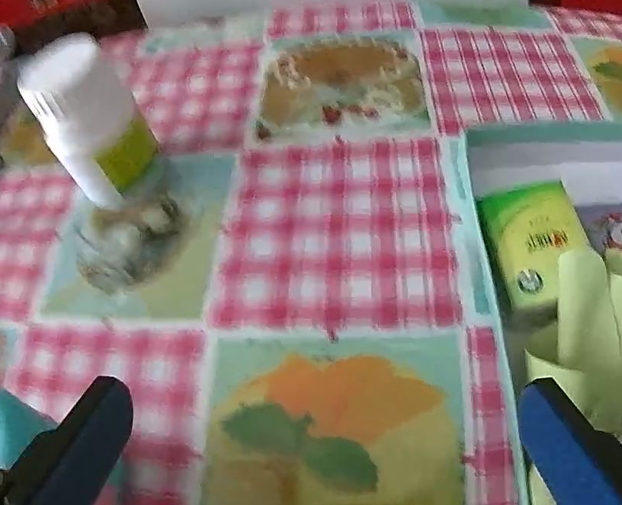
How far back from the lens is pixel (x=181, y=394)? 206 millimeters
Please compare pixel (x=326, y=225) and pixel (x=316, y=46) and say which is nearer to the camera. Pixel (x=326, y=225)
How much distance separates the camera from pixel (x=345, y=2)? 366 millimeters
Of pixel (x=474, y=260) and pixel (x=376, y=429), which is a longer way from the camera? Pixel (x=474, y=260)
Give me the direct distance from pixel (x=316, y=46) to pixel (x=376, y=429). 278 millimeters
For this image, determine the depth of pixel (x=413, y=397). 188 millimeters
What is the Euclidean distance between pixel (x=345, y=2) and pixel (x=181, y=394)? 338 millimeters
